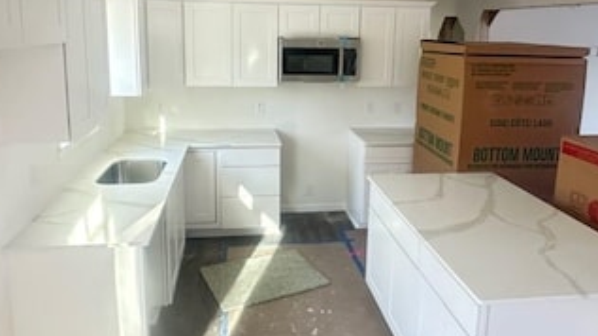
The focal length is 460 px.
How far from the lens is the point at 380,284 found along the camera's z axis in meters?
2.96

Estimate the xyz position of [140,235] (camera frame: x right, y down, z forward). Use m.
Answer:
(-0.79, 0.32, 2.34)

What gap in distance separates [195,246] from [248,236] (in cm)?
47

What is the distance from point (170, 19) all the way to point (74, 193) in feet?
5.77

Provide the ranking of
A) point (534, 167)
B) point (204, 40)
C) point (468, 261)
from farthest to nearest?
point (204, 40)
point (534, 167)
point (468, 261)

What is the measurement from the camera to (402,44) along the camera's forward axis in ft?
13.7

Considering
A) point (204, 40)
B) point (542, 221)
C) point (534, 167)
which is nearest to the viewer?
point (542, 221)

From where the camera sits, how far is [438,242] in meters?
2.12

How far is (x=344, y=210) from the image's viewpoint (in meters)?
4.81

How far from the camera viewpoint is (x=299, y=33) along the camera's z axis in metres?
4.02

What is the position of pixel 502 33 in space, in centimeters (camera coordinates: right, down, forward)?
(257, -171, 552)

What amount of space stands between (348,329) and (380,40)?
98.9 inches

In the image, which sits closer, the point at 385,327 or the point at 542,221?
the point at 542,221

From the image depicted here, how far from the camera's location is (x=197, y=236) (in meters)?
4.27

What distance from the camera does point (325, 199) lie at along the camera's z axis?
15.8 feet

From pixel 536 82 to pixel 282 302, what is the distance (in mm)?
2246

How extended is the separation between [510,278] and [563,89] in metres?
1.67

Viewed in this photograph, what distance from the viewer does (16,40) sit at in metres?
1.51

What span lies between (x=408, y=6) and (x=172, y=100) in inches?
95.0

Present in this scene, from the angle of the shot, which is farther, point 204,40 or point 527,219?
point 204,40

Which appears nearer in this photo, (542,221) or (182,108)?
(542,221)

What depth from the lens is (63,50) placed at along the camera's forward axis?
199cm

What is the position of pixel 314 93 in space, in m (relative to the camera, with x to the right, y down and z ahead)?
(0.16, -0.76, 4.50)
